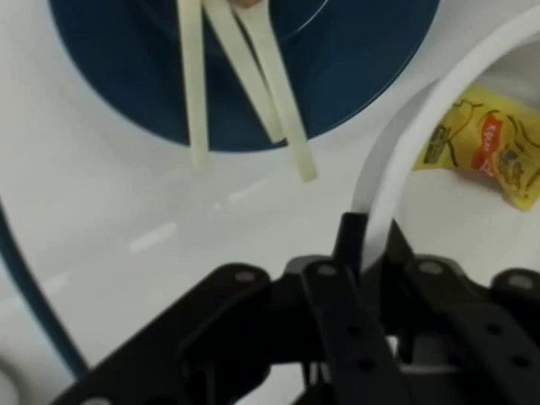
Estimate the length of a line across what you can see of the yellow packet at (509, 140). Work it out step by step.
Real size ≈ 3.0 cm
Edge pixels: (493, 180), (525, 105)
Size in the image = √((525 - 493)² + (180 - 105)²) = 82 px
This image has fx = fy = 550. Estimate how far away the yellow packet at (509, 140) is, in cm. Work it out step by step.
Distance from the camera = focal length · real size / size in the image = 550 · 3.0 / 82 = 20.1 cm
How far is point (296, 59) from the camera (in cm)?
31.6
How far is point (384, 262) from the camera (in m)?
0.140
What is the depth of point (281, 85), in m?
0.299
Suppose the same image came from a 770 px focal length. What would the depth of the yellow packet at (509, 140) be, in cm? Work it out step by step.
Distance from the camera = focal length · real size / size in the image = 770 · 3.0 / 82 = 28.2 cm
